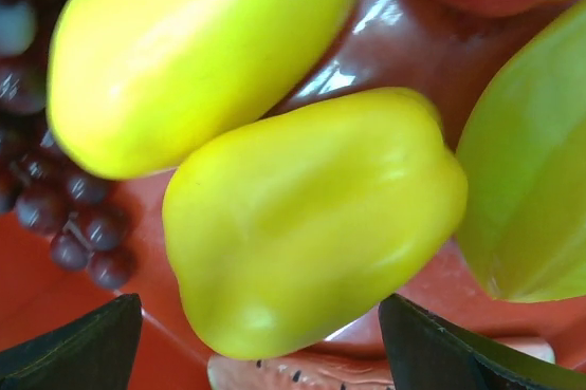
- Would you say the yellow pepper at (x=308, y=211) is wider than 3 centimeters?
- Yep.
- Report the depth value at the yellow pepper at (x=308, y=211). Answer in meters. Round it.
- Roughly 0.11 meters from the viewpoint.
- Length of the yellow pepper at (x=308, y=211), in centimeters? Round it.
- Approximately 9 centimeters.
